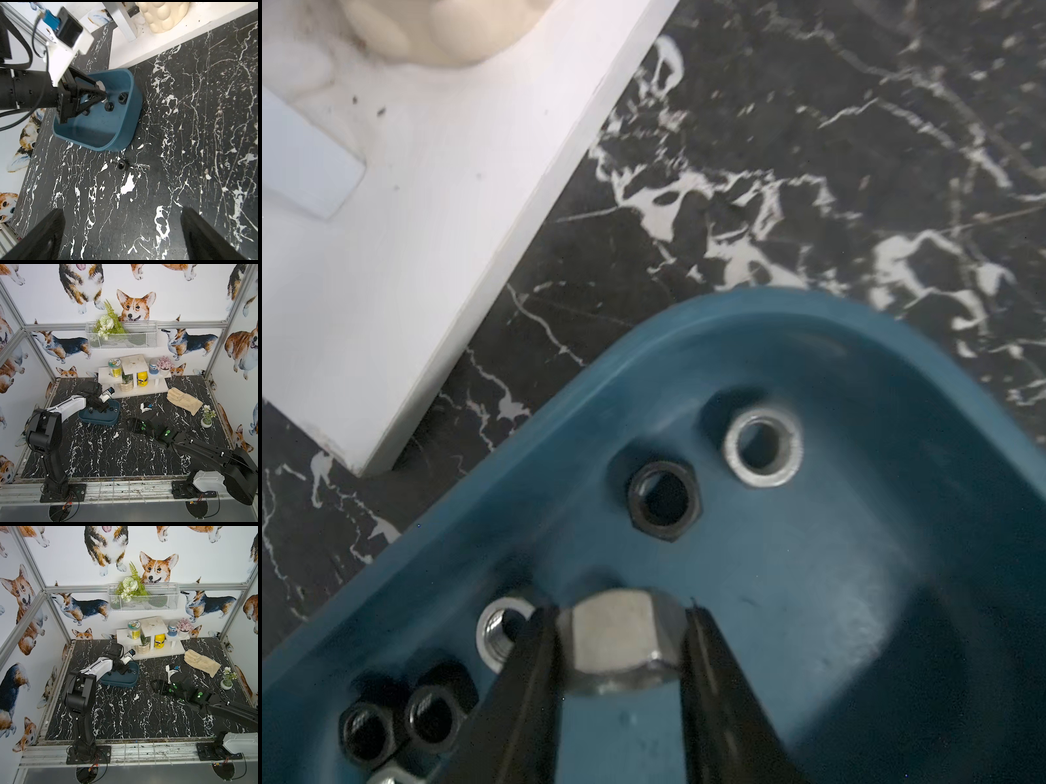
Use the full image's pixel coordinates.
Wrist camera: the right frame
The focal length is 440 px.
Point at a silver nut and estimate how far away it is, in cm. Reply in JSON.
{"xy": [616, 645], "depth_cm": 7.9}
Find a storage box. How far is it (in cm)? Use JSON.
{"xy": [894, 508], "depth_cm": 14.2}
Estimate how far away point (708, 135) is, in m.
0.162
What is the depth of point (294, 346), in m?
0.163
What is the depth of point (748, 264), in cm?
15.6
